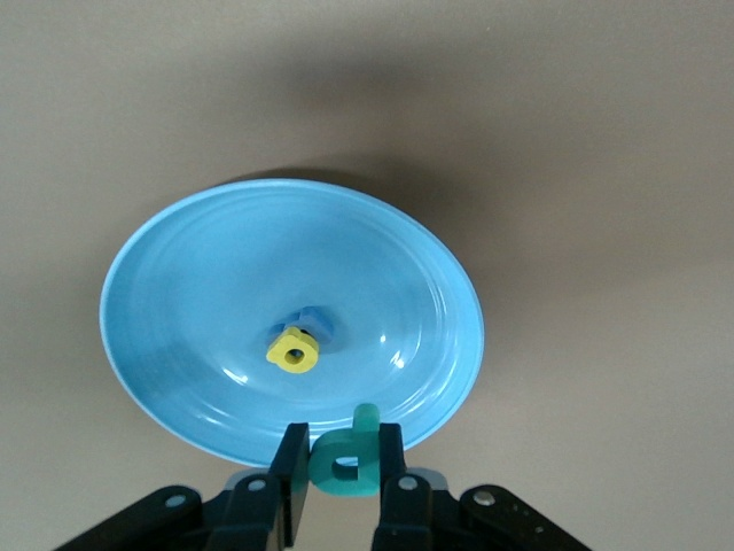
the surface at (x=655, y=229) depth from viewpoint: 9 inches.
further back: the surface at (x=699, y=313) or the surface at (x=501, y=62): The surface at (x=699, y=313).
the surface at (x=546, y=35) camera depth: 7 inches.
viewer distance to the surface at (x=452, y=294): 9 inches.
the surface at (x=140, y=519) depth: 4 inches.
